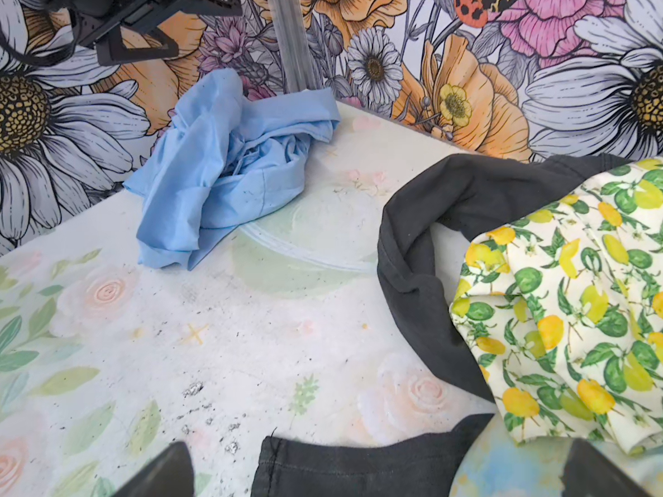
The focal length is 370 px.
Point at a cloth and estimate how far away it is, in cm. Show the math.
Location: (222, 172)
Endpoints: (160, 267), (271, 97)
Apparent span = √((271 - 160)² + (267 - 97)²) = 203 px
Actual span ≈ 26.5 cm
Depth = focal length · actual span / apparent span = 370 · 26.5 / 203 = 48.3 cm
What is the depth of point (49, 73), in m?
0.50
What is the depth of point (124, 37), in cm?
35.7
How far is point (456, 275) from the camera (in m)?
0.41
